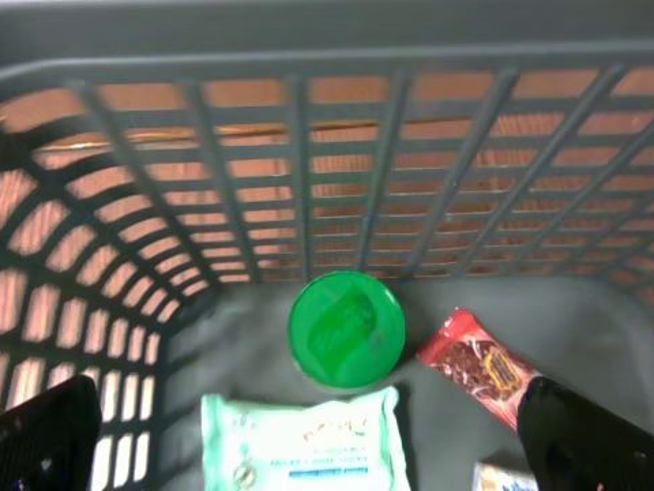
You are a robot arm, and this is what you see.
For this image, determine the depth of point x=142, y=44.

The estimated depth of point x=142, y=44 from the camera is 13.1cm.

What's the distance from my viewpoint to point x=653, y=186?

The camera is separated from point x=653, y=186 by 22.6cm.

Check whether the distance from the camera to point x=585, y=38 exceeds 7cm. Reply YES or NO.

YES

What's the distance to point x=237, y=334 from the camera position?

Relative to the camera, point x=237, y=334 sits at a depth of 32.5cm.

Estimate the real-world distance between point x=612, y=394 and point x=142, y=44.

The actual distance between point x=612, y=394 and point x=142, y=44 is close to 35.4cm.

